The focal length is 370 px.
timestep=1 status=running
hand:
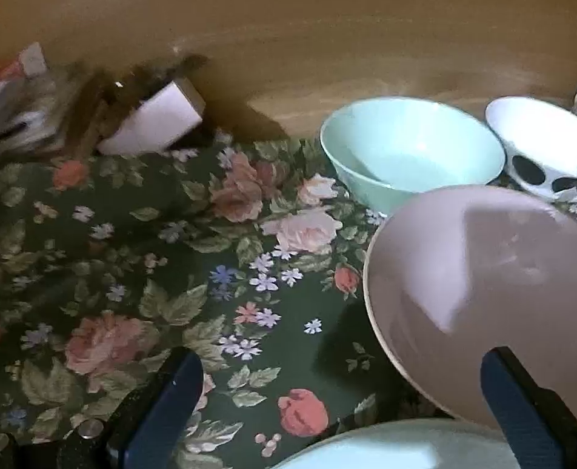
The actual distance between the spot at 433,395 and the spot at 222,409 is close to 113mm.
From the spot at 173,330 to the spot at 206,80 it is 198mm.
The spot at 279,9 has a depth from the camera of 253mm.
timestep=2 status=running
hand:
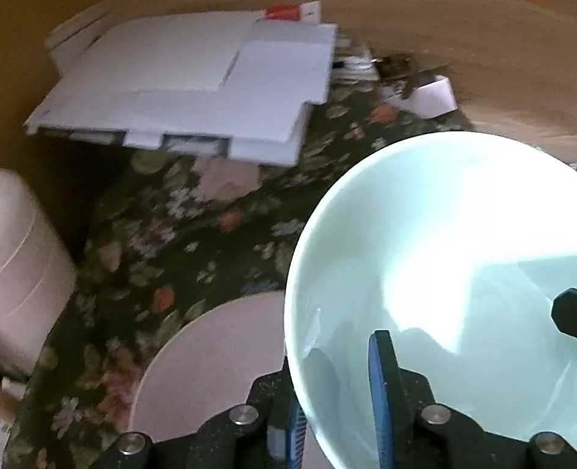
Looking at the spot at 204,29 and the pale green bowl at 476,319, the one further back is the spot at 204,29.
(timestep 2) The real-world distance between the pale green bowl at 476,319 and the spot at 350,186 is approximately 75mm.
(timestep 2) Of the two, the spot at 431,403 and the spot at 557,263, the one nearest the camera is the spot at 431,403.
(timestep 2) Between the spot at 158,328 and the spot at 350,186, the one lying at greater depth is the spot at 158,328.
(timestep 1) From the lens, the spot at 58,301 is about 236mm away.
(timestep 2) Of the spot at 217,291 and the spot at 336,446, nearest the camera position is the spot at 336,446.
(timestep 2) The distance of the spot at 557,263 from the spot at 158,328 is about 251mm.
